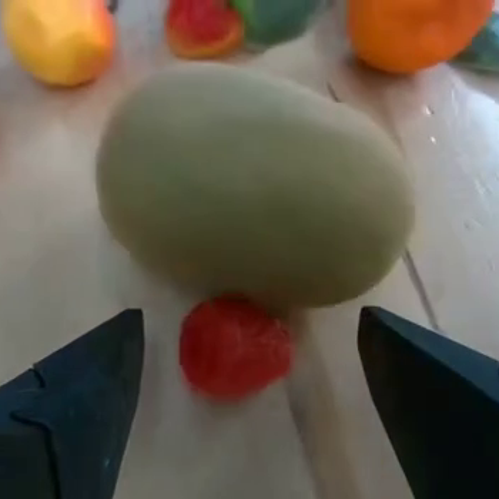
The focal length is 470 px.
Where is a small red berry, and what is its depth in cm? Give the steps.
Position in the image: (235, 340)
Endpoints: (180, 348), (291, 348)
Size in pixels = 291 − 180 = 111 px
True size ≈ 2.6 cm
Distance = focal length × true size / size in pixels = 470 × 2.6 / 111 = 11.0 cm
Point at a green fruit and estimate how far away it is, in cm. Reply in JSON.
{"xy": [254, 190], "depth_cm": 9.1}
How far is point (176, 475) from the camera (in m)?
0.11
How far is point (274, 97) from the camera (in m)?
0.10
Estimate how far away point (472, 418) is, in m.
0.07
